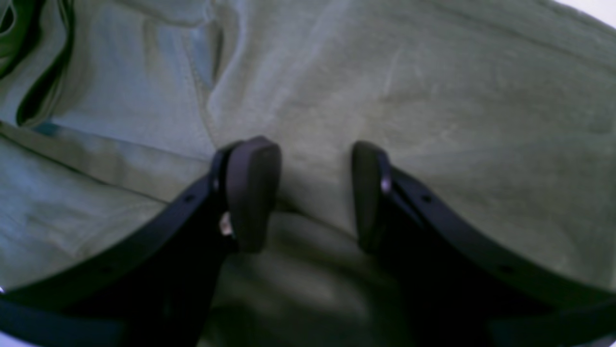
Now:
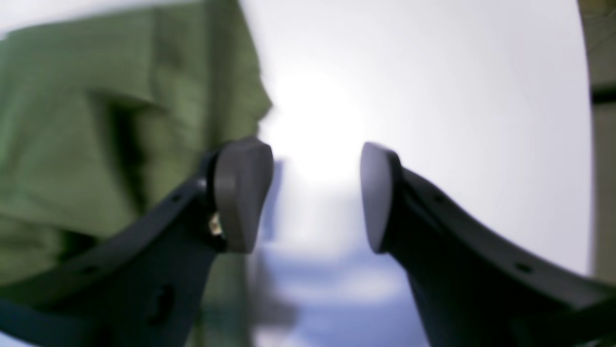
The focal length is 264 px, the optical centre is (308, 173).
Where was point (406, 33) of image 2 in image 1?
out of view
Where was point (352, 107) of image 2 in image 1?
out of view
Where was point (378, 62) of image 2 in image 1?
out of view
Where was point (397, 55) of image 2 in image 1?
out of view
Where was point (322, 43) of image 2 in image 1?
out of view
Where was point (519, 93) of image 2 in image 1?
out of view
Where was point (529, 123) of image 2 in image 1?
out of view
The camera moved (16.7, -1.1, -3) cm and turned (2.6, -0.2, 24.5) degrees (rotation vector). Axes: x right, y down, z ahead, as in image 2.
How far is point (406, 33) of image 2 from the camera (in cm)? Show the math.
Same point in image 1: out of view, so can't triangulate
Depth ≈ 13.9 cm
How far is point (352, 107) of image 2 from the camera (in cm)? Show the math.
Same point in image 1: out of view, so can't triangulate
Depth ≈ 14.2 cm
